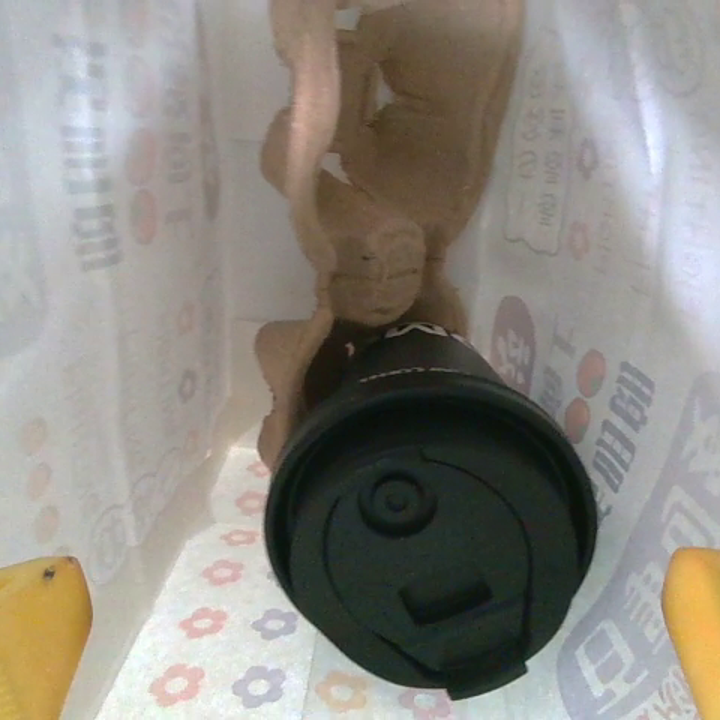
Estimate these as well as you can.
Input: Relative to the gripper's current aim, how far over and up or down is the brown pulp carrier at (392, 167)?
A: 0.3 in to the right, then 1.7 in down
B: 0.3 in to the right, then 1.7 in up
Output: B: 0.3 in to the right, then 1.7 in up
Input: Tell me the sideways offset of the black-lidded coffee cup at (432, 545) relative to the end effector.
Output: 0.5 in to the right
Input: What's the distance from my viewpoint to the black-lidded coffee cup at (432, 545)?
A: 12.2 in
B: 5.3 in
C: 18.6 in
D: 8.0 in
Output: B: 5.3 in
